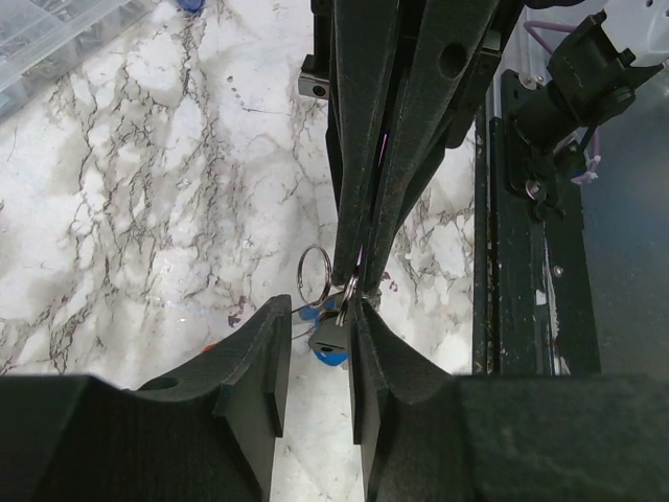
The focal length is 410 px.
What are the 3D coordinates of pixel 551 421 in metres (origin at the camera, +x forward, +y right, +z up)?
(0.031, 0.016, -0.013)

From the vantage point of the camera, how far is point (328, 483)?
28.1cm

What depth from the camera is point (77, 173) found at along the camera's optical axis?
11.62 inches

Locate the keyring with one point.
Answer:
(301, 274)

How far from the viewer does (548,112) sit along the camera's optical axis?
17.94 inches

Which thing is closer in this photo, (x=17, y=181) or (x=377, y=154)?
(x=377, y=154)

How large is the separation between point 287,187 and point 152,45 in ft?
0.577

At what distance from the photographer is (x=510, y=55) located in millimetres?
569

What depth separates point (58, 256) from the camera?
271 millimetres

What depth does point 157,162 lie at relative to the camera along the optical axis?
1.053 ft

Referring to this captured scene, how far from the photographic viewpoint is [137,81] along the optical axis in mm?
341

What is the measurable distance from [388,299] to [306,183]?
0.125 metres

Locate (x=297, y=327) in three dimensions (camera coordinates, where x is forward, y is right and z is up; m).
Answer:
(0.313, -0.031, -0.055)

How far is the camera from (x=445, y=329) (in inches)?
14.32

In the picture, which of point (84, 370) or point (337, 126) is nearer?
point (337, 126)

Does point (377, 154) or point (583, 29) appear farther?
point (583, 29)

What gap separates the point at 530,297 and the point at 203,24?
1.381 ft

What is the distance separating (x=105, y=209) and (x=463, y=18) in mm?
273
